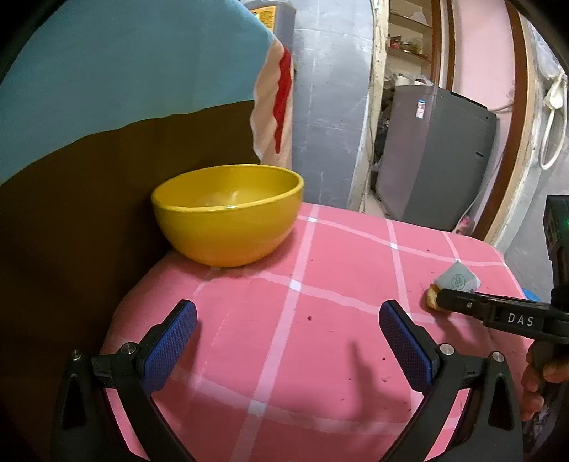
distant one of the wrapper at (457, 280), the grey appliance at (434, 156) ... The grey appliance.
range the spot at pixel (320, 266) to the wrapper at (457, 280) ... 4.9 inches.
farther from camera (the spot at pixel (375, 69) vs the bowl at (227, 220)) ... The spot at pixel (375, 69).
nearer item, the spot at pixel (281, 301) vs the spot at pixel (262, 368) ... The spot at pixel (262, 368).
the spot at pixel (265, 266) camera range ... 7.0 inches.
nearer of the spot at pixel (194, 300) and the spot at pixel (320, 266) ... The spot at pixel (194, 300).
